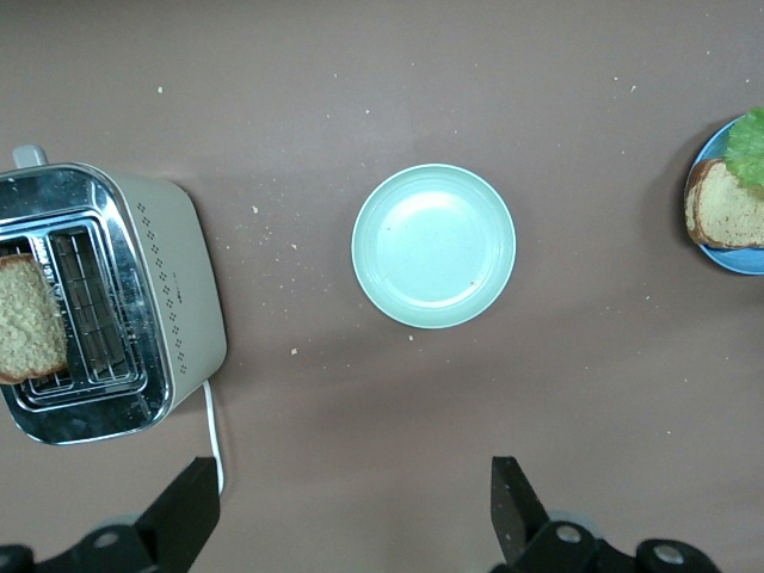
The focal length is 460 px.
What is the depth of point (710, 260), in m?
0.590
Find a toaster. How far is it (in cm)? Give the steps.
Position in the image: (115, 239)
Edges: (111, 173), (115, 435)
Span in the image = sqrt((115 - 111)^2 + (435 - 173)^2) = 262 px
Physical span ≈ 23.6 cm
Depth = focal length * physical span / span in the image = 460 * 23.6 / 262 = 41.4 cm
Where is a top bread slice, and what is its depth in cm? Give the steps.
Position in the image: (722, 211)
Edges: (724, 160), (724, 247)
Span in the image = 247 - 160 = 87 px
Physical span ≈ 10.2 cm
Depth = focal length * physical span / span in the image = 460 * 10.2 / 87 = 53.9 cm
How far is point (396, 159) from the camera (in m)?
0.564
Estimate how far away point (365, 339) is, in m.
0.596
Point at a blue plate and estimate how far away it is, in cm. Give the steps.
Position in the image: (433, 233)
Edges: (351, 245), (515, 245)
Span in the image = 515 - 351 = 164 px
Physical span ≈ 19.9 cm
Depth = focal length * physical span / span in the image = 460 * 19.9 / 164 = 55.8 cm
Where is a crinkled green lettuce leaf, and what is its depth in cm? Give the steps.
Position in the image: (744, 158)
Edges: (744, 116), (744, 185)
Span in the image = 185 - 116 = 69 px
Physical span ≈ 8.2 cm
Depth = focal length * physical span / span in the image = 460 * 8.2 / 69 = 54.7 cm
